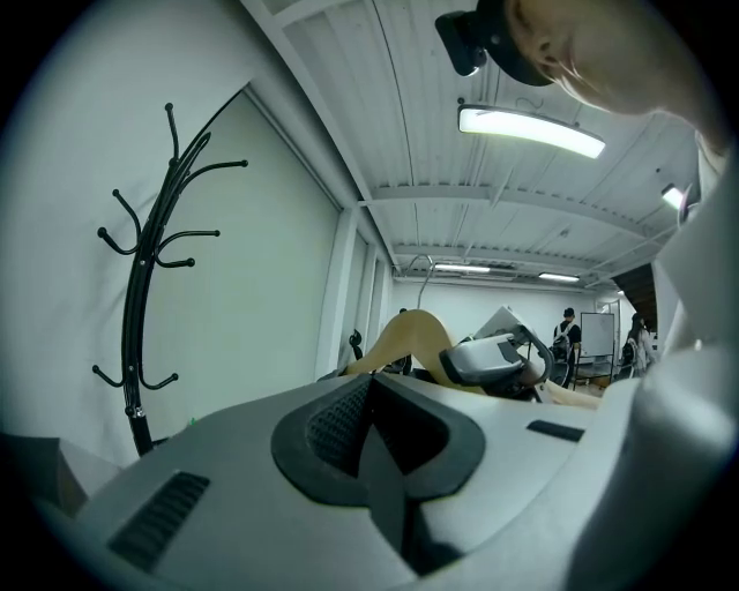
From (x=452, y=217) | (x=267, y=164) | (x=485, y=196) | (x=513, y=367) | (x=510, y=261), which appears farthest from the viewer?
(x=510, y=261)

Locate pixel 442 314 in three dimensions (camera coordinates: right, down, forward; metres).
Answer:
(1.775, 0.521, 4.088)

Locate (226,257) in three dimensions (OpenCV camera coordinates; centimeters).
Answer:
(-79.7, -19.7, 79.6)

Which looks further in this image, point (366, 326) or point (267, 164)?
point (366, 326)

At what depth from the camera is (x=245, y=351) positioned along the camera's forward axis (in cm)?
94.2

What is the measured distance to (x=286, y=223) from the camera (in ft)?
3.972

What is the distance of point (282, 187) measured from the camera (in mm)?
1096

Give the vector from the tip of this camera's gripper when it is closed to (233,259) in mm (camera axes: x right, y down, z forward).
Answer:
(-792, -251, 730)

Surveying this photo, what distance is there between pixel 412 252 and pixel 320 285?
88.19 inches

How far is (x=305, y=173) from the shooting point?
1295 mm

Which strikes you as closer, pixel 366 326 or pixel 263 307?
pixel 263 307

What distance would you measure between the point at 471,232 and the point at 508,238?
2.291ft

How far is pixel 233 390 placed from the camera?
2.745 ft

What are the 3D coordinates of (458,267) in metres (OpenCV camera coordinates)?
(1.764, -0.526, 3.245)

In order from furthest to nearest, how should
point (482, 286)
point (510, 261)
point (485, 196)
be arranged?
point (482, 286) > point (510, 261) > point (485, 196)

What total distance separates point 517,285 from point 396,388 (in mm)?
5086

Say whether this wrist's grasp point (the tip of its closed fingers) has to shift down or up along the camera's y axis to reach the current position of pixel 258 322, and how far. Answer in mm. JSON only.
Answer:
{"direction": "down", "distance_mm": 143}

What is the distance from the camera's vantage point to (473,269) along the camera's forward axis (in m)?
3.184

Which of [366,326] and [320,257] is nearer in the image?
[320,257]

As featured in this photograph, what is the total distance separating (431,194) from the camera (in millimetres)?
1744

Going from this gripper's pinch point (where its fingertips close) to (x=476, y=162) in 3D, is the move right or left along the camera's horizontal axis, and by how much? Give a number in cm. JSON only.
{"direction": "right", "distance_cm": 101.9}

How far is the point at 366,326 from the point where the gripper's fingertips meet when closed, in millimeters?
2657

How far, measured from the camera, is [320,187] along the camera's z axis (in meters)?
1.529

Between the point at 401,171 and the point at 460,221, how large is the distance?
123.5cm

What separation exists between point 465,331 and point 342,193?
155.97 inches

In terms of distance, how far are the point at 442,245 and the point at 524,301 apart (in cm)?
283.0

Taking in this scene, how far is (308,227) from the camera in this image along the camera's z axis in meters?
1.466
